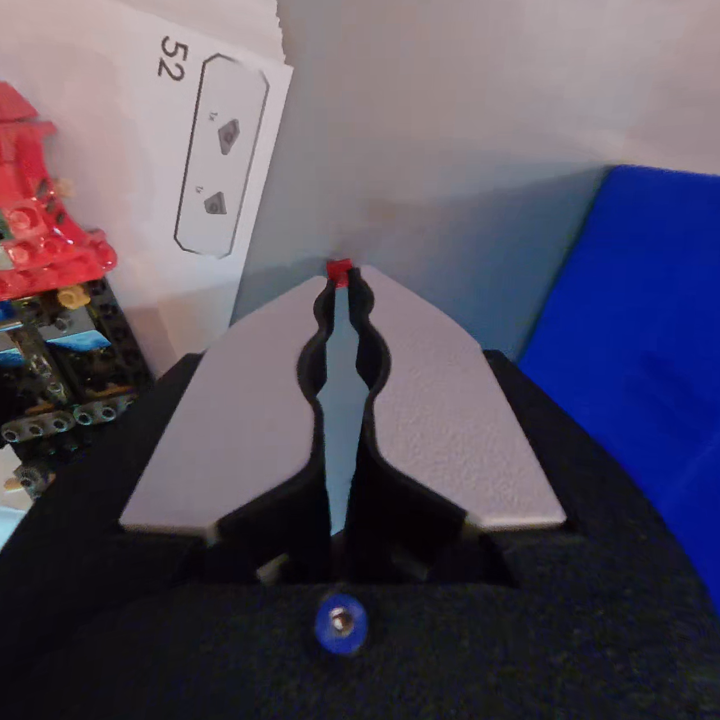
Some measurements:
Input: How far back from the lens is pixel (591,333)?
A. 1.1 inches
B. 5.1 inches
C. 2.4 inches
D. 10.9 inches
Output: B
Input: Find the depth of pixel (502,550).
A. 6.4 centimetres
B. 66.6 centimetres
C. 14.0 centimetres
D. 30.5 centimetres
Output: A
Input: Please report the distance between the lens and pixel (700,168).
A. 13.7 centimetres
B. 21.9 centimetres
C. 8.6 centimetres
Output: A
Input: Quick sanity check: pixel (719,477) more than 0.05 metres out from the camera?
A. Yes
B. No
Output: A
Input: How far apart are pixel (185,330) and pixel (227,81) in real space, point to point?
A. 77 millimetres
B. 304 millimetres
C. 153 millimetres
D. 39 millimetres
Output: A
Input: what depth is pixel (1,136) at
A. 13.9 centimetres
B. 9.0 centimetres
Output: B
